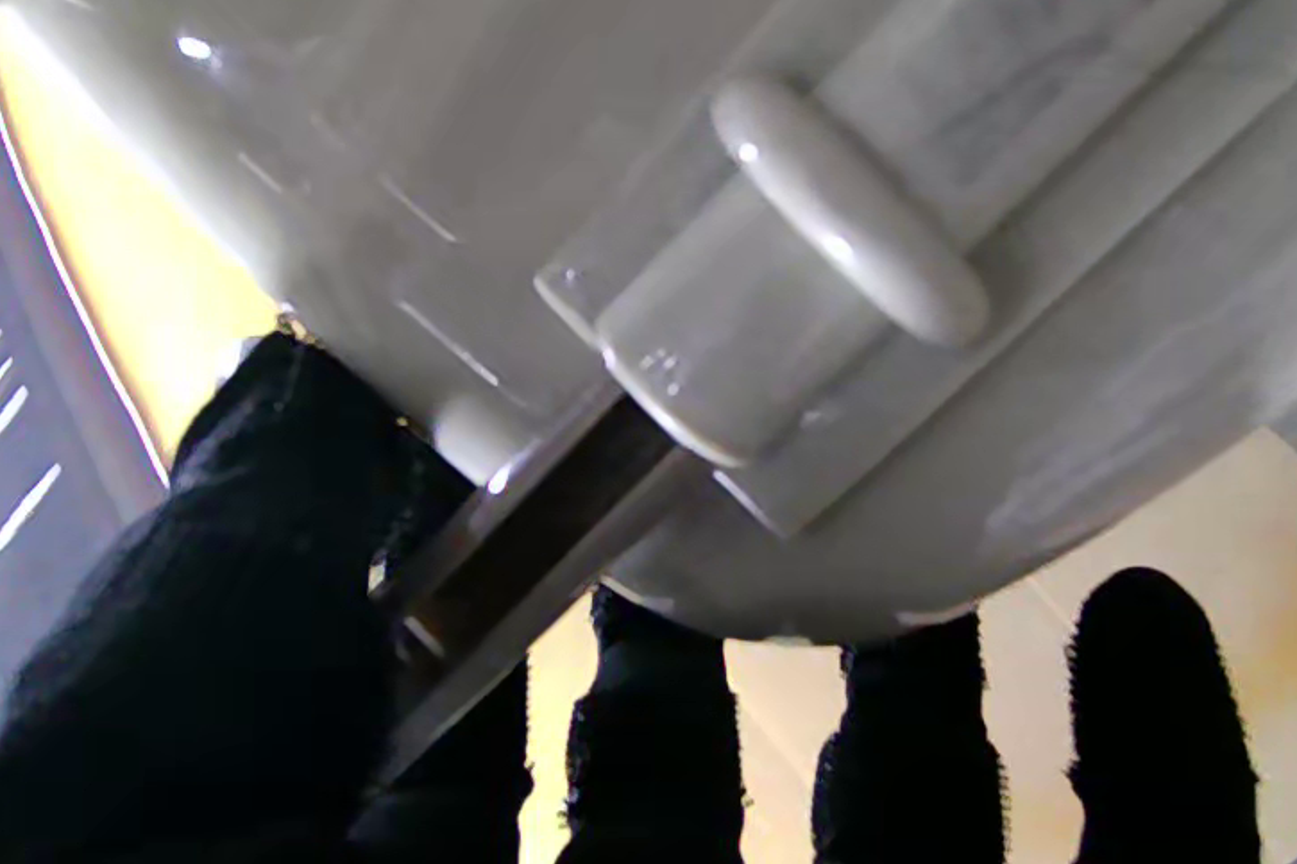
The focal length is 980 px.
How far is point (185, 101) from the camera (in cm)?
7.3
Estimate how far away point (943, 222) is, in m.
0.065
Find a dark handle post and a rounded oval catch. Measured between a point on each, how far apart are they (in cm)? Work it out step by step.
Dark handle post: pixel (514, 555), depth ≈ 8.0 cm
Rounded oval catch: pixel (845, 211), depth ≈ 6.3 cm
Gap across the image ≈ 3.5 cm
Depth gap = 8.0 - 6.3 = 1.7 cm
Distance = sqrt(gap across the image^2 + depth gap^2) = sqrt(3.5^2 + 1.7^2) = 3.9 cm
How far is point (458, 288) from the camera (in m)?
0.076
